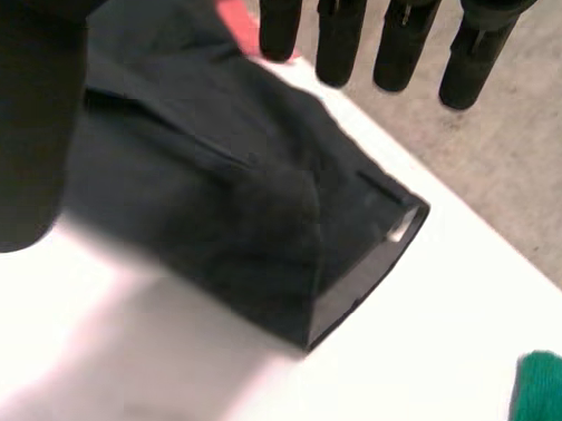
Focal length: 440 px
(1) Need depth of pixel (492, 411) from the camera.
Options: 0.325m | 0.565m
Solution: 0.325m
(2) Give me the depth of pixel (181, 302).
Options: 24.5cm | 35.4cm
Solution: 24.5cm
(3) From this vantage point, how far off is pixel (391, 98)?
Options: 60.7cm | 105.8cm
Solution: 60.7cm
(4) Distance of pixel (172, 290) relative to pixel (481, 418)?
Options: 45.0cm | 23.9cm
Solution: 23.9cm
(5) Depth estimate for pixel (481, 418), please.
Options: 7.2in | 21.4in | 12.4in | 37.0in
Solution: 12.4in
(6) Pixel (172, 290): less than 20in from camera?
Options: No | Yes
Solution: Yes
